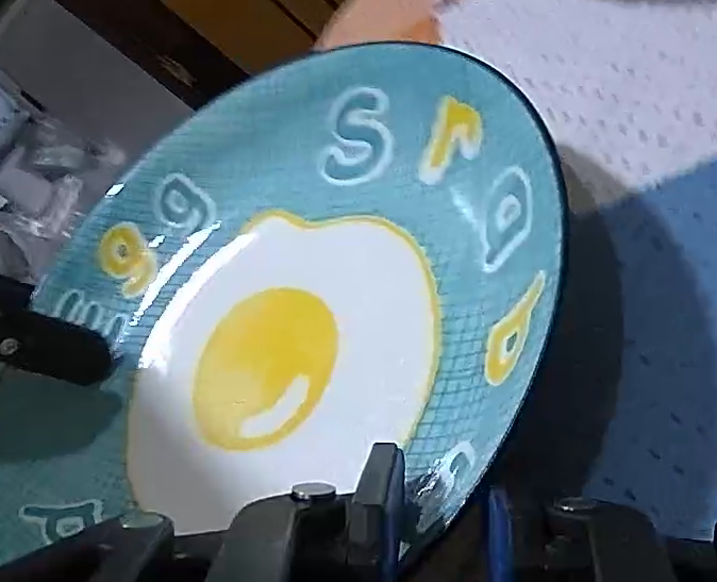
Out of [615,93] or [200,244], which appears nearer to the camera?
[615,93]

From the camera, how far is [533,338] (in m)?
0.150

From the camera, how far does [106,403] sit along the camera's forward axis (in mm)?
247

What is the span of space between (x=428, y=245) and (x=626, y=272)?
52 millimetres

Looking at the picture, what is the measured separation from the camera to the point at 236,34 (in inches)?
20.04

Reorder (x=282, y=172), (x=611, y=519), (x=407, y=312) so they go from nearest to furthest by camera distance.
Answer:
(x=611, y=519), (x=407, y=312), (x=282, y=172)

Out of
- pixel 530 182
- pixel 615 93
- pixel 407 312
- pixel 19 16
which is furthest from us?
pixel 19 16

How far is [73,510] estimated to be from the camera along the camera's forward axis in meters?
0.216

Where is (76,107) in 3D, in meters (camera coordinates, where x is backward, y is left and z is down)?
(-1.221, 0.467, -0.297)

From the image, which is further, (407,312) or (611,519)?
(407,312)

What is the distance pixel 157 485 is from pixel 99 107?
3.742 ft

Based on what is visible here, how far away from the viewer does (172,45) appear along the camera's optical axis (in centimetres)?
48.1

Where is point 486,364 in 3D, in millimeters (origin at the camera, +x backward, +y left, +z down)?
(-175, -28, 16)

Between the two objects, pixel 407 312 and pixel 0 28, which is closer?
pixel 407 312

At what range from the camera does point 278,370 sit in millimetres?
218

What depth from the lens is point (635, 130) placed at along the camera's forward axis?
0.709 feet

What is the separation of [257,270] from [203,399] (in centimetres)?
4.3

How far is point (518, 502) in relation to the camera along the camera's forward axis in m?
0.107

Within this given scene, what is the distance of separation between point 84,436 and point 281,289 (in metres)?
0.078

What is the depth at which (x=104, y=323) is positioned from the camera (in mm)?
270

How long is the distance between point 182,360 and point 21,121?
1.388 meters

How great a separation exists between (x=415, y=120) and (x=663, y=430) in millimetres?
105

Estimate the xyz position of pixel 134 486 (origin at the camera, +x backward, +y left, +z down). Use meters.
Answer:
(-0.223, 0.067, 0.057)
